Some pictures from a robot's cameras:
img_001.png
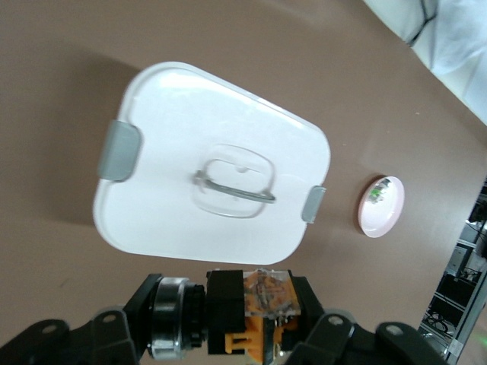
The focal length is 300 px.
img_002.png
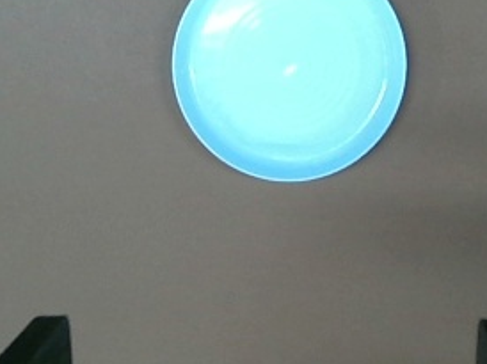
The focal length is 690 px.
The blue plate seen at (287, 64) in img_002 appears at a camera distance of fifty-five centimetres.
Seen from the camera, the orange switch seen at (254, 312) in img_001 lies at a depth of twelve centimetres.
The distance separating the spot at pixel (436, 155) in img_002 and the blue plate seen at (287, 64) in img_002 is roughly fourteen centimetres.
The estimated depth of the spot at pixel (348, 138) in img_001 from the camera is seventy-two centimetres.
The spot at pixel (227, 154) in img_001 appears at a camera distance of thirty-nine centimetres.
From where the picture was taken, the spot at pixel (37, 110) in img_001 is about forty centimetres away.
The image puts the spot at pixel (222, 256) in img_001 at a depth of forty-three centimetres.
